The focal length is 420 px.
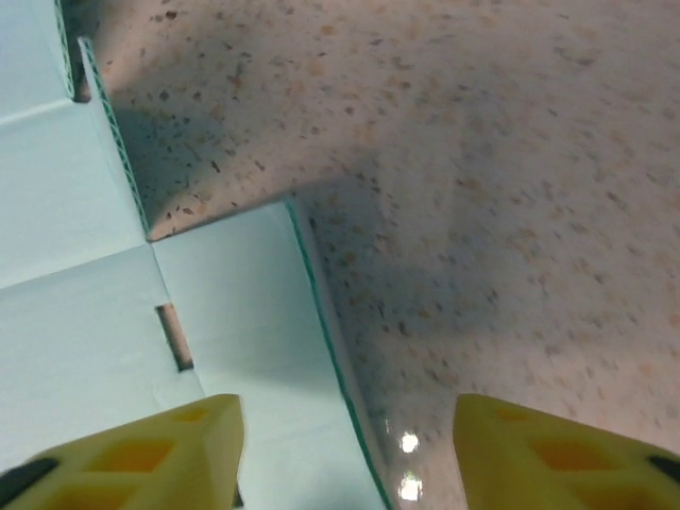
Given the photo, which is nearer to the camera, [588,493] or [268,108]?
[588,493]

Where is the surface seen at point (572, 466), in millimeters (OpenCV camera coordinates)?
(40, 36, 71)

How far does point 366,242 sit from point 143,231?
62mm

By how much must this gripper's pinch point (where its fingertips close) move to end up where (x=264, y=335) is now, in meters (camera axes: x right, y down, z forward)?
(-0.024, -0.012, 0.028)

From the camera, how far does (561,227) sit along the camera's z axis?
0.12 m

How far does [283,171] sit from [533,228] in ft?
0.24

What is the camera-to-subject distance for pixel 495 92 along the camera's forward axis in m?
0.11

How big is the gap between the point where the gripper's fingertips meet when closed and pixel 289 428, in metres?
0.04

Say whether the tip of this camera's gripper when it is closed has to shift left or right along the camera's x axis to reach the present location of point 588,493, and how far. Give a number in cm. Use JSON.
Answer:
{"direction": "right", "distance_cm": 3.4}

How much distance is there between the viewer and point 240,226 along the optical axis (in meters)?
0.12

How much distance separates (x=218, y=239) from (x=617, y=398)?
0.13 meters

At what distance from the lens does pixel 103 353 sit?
120mm

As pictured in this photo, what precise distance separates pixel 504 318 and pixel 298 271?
6.3cm

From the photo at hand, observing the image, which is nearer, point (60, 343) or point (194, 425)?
point (194, 425)

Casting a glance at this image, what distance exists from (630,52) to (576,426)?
0.10 m

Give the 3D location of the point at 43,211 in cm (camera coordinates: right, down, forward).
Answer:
(-8.2, -1.3, 11.3)

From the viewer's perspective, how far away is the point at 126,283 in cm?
11.7

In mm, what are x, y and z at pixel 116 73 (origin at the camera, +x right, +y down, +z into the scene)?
(-59, -49, 109)

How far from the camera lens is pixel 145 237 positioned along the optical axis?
115 mm

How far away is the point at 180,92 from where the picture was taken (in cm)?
11.0

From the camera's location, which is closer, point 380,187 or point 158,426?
point 158,426

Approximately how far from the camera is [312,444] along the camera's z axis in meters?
0.13

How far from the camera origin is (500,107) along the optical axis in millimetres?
114

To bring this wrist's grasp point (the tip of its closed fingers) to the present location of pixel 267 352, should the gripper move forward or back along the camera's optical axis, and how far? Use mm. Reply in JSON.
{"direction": "forward", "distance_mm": 29}

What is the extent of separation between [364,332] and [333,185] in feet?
0.14
